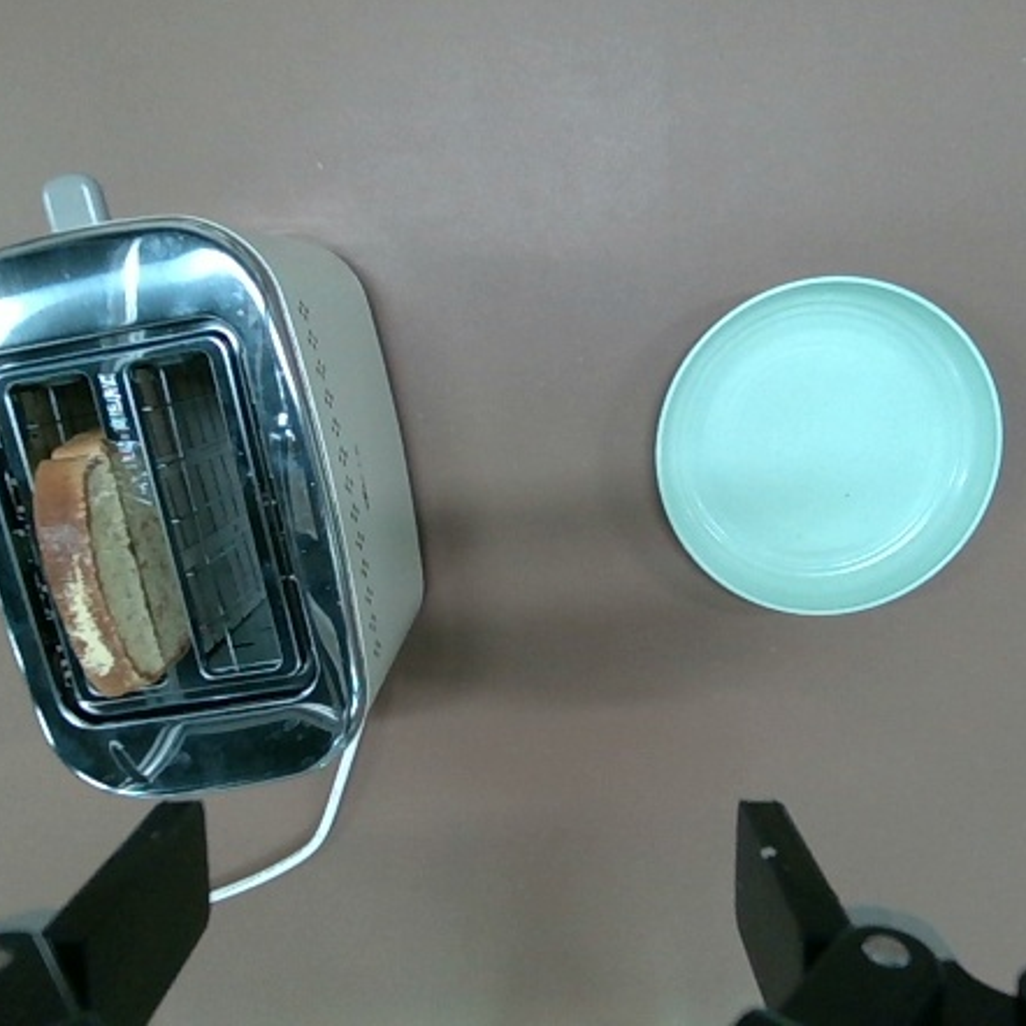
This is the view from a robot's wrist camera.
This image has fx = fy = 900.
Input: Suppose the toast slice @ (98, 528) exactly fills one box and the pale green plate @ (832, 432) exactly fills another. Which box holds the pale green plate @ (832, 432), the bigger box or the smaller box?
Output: the bigger box
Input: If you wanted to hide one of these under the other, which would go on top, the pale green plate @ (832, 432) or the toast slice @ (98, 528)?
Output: the pale green plate
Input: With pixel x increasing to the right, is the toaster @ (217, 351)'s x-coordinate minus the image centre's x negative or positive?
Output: negative
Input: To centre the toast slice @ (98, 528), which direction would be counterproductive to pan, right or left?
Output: right
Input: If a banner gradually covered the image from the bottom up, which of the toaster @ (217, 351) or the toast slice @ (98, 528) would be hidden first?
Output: the toast slice
